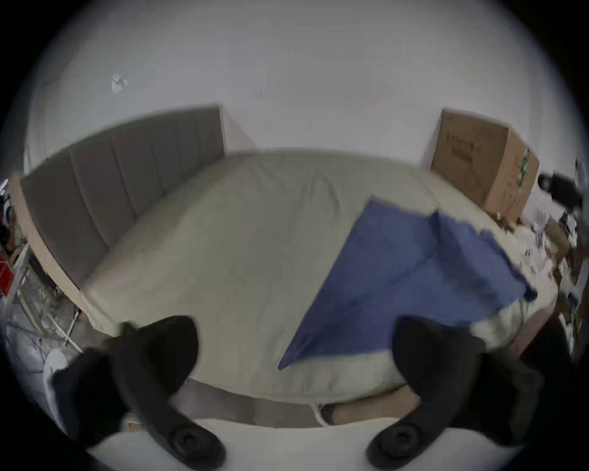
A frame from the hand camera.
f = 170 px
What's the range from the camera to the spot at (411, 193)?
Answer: 55.3 centimeters.
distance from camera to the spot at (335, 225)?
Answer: 38.5 centimeters.
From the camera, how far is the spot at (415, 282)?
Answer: 25.3 centimeters.
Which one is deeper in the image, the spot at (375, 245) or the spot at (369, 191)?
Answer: The spot at (369, 191).
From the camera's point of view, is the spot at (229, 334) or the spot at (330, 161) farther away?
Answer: The spot at (330, 161).
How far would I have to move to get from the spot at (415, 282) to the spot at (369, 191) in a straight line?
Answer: 36.6 centimeters.
